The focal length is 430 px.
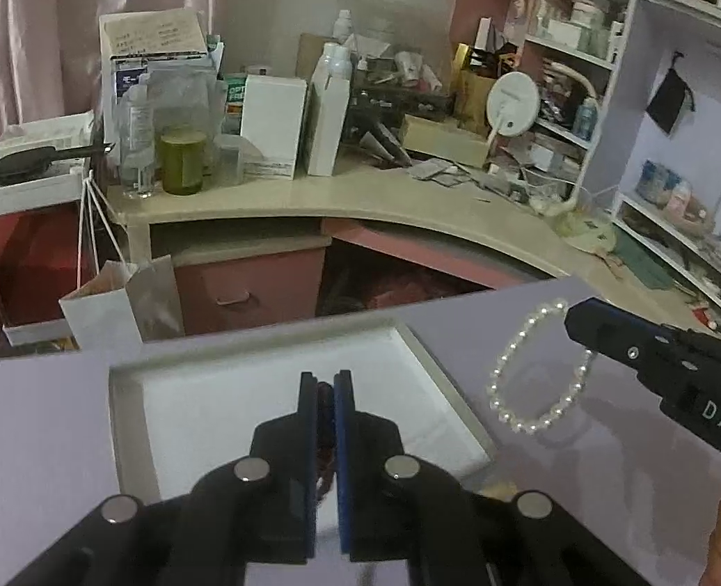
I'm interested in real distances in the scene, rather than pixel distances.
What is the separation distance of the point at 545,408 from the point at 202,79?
0.699 meters

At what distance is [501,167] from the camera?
3.286ft

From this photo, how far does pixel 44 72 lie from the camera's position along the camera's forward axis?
23.80 inches

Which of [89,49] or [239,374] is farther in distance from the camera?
[89,49]

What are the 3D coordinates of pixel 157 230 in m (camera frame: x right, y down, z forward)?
(-0.357, -0.111, 0.690)

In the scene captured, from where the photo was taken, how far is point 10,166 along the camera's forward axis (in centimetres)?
47.8

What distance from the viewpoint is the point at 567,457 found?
0.379 meters

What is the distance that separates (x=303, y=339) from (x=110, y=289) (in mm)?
367

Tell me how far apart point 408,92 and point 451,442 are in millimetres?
912

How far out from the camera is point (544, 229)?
85.8cm

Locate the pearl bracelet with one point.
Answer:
(536, 376)

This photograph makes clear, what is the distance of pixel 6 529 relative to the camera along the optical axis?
0.661 ft

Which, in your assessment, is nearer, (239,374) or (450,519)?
(450,519)

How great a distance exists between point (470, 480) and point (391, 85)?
933 millimetres

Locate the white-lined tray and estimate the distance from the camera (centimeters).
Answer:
[132, 425], 31.1 centimeters

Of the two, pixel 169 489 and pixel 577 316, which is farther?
pixel 169 489

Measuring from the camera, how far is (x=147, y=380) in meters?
0.351

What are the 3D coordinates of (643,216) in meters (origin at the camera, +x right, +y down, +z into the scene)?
(0.671, -0.171, 0.836)

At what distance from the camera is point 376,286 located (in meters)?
1.166
